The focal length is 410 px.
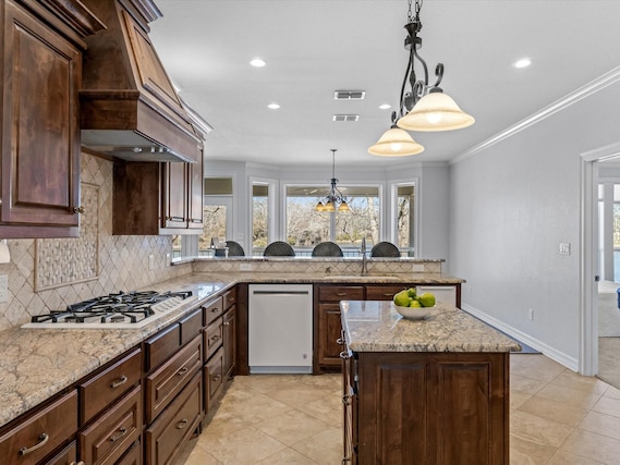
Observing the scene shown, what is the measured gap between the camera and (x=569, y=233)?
3.95 metres

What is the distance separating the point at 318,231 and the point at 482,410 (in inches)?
275

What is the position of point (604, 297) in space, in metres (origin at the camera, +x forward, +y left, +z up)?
(4.95, -3.65, -0.81)

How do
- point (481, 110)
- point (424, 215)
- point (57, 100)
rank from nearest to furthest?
point (57, 100) → point (481, 110) → point (424, 215)

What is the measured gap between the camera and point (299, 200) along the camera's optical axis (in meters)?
8.54

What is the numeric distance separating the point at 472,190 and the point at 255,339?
176 inches

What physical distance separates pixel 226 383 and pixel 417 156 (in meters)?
5.14

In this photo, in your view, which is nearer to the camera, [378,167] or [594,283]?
[594,283]

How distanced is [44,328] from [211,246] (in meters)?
2.94

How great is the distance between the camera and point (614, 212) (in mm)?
6780

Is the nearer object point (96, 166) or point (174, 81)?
point (96, 166)

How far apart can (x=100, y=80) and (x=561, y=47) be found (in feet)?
9.70

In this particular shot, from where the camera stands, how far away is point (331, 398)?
131 inches

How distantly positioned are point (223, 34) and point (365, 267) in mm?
2541

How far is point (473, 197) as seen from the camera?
21.3 ft

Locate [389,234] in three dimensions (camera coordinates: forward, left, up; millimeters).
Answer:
(8336, -1637, -45)

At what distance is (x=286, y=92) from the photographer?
153 inches

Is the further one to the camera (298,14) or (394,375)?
(298,14)

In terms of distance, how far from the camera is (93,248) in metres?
2.61

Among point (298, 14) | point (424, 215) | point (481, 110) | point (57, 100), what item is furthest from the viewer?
point (424, 215)

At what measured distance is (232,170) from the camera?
25.6 feet

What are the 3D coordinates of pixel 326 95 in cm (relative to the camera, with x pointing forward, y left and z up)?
(396, -16, 133)

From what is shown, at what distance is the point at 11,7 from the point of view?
1.33 m
